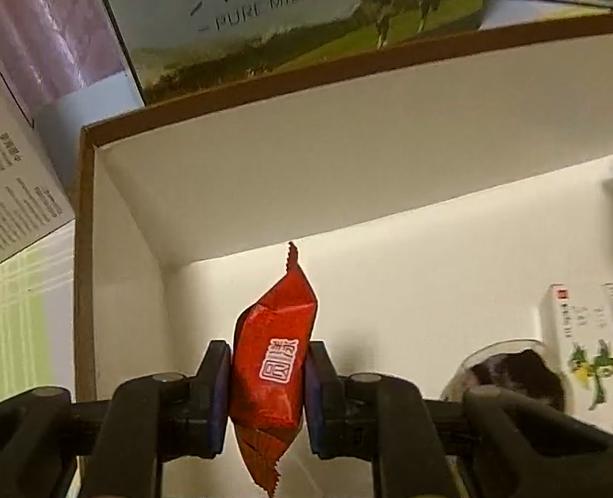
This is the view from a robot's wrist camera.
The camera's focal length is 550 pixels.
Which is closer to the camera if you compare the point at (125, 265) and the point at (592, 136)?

point at (125, 265)

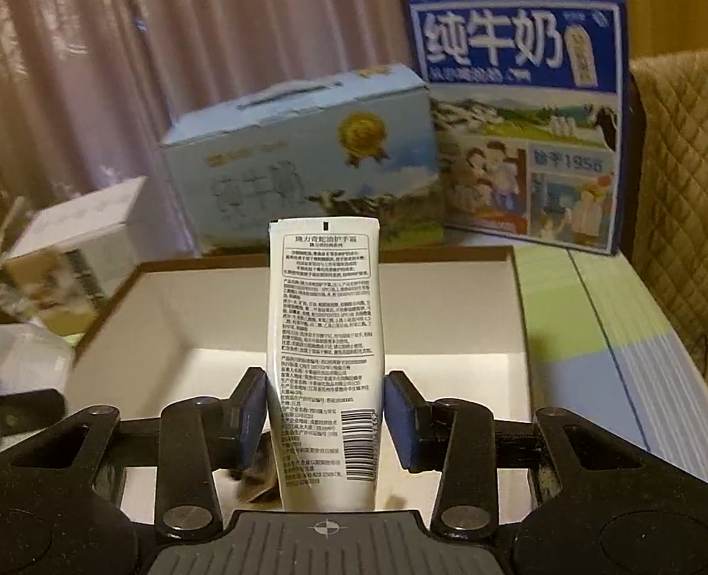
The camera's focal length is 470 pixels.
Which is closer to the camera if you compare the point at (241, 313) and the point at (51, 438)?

point at (51, 438)

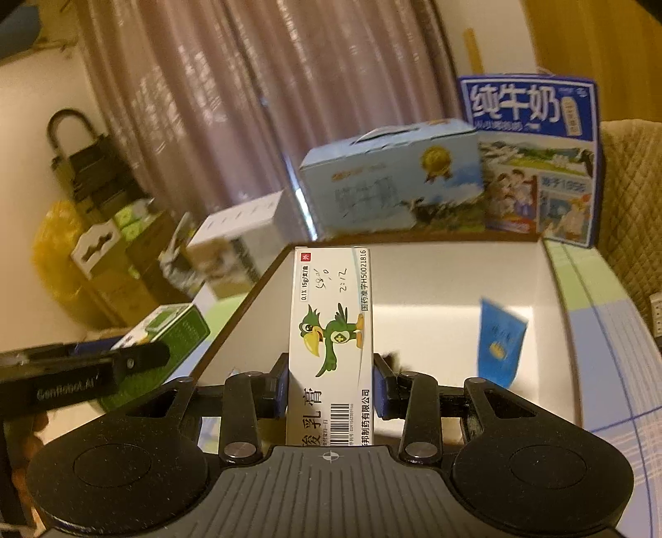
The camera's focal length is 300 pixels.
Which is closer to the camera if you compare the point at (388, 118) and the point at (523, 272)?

point at (523, 272)

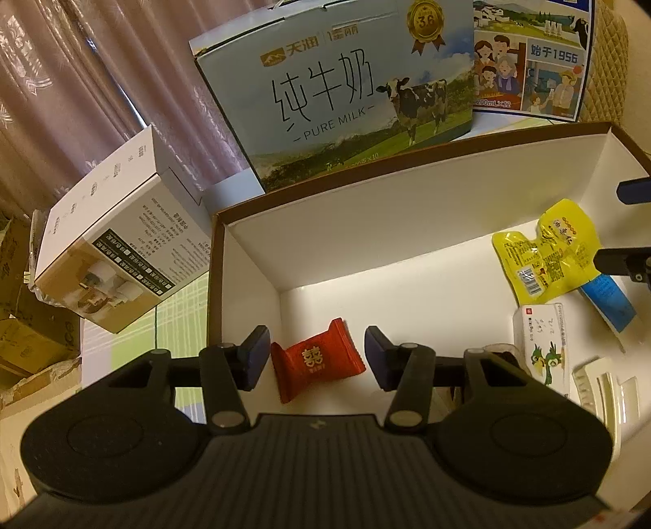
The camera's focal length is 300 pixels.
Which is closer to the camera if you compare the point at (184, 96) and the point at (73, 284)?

point at (73, 284)

